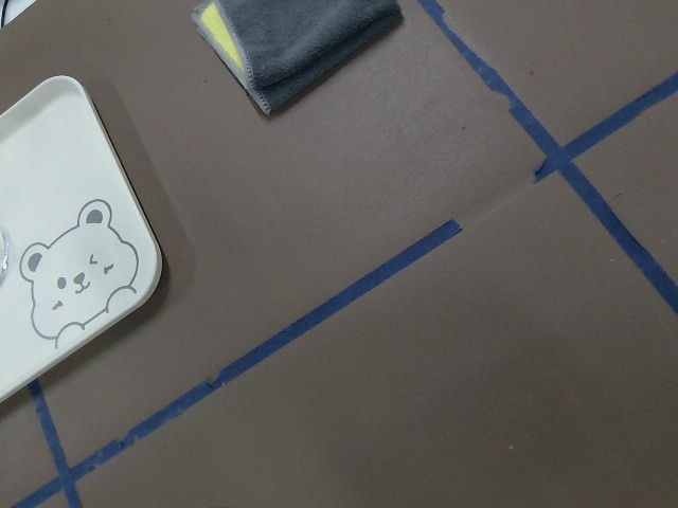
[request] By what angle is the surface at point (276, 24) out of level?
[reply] 9 degrees.
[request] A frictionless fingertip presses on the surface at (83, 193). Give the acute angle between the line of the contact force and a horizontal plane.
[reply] 90 degrees.
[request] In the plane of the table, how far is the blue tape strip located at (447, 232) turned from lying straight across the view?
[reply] 31 degrees.
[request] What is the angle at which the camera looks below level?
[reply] 70 degrees.
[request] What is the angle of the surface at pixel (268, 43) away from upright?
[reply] 66 degrees.
